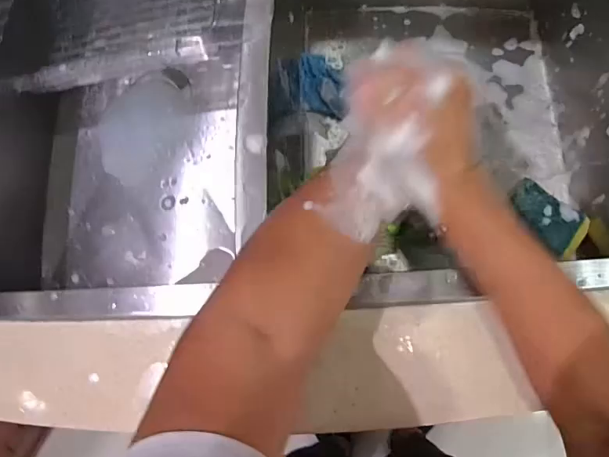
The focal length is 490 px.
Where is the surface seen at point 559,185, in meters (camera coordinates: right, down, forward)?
(0.321, -0.059, 0.553)

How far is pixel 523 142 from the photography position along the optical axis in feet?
1.867

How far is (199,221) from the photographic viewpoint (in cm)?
61.3

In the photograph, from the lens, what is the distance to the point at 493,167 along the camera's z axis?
1.879ft

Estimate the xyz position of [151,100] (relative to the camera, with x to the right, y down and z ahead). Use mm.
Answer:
(-224, -180, 652)

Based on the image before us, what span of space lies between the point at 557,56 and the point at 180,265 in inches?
22.05

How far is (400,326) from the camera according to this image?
363 millimetres

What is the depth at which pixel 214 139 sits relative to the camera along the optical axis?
0.634 m

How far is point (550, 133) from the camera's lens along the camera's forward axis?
22.42 inches

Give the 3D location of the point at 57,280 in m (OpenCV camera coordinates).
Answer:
(-0.352, 0.065, 0.614)

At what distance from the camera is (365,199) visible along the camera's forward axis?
316 millimetres

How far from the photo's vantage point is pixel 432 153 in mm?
303

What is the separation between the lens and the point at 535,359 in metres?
0.285
